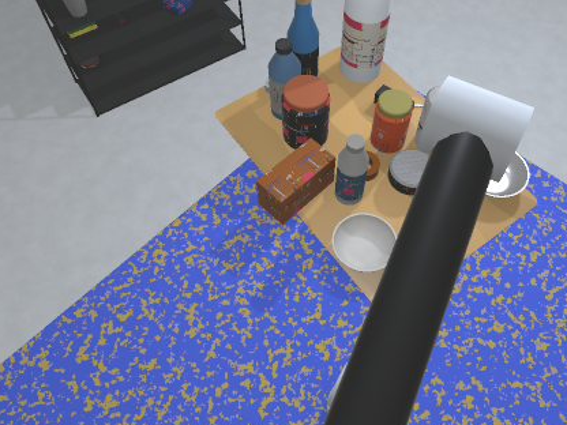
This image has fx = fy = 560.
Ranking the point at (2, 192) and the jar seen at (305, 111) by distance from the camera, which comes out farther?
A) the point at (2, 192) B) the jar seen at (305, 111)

A

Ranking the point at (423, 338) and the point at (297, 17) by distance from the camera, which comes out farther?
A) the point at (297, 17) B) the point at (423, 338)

A

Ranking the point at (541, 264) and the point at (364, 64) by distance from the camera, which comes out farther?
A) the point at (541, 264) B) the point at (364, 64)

B

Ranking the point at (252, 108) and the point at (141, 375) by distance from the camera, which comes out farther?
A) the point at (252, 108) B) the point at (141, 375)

A

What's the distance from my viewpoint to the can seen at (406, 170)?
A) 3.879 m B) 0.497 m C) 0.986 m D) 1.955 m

C

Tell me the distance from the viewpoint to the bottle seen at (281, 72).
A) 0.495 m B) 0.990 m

B

